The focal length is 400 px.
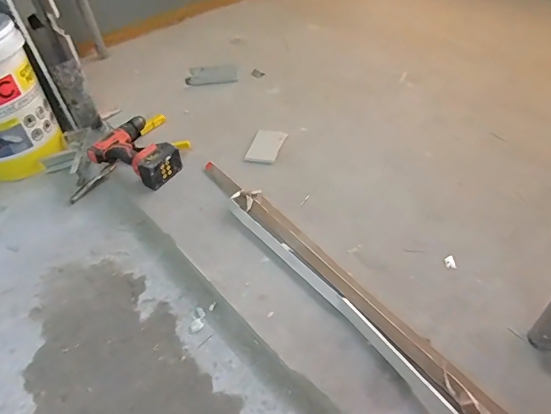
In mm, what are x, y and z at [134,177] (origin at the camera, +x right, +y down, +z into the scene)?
(-383, -79, 1102)

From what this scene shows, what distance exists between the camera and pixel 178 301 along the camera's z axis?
839mm

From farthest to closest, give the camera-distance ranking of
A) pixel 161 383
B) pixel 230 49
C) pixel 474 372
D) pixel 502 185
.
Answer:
pixel 230 49 > pixel 502 185 > pixel 161 383 > pixel 474 372

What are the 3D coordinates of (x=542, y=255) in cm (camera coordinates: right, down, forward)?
(51.8, 9.5, 78.5)

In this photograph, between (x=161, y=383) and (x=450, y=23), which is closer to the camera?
(x=161, y=383)

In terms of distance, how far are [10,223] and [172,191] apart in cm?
43.1

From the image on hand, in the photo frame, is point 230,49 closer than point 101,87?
No

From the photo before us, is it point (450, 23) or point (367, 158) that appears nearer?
point (367, 158)

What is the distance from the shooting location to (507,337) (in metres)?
0.690

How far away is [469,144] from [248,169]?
1.873ft

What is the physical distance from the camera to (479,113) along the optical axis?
3.584 feet

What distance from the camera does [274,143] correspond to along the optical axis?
44.67 inches

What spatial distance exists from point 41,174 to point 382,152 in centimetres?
96.9

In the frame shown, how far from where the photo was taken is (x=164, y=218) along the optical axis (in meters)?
0.961

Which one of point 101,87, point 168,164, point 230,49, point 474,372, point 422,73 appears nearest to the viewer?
point 474,372

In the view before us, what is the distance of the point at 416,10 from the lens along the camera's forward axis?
5.290 ft

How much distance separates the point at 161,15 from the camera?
5.972ft

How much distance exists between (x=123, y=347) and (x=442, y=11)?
1.517 m

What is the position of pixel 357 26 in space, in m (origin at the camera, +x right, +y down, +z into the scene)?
(0.378, -0.830, 1.864)

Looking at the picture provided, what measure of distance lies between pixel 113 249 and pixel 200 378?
0.407m

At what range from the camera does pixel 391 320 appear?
714mm

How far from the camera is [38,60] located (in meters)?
1.151

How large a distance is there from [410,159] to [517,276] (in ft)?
1.214
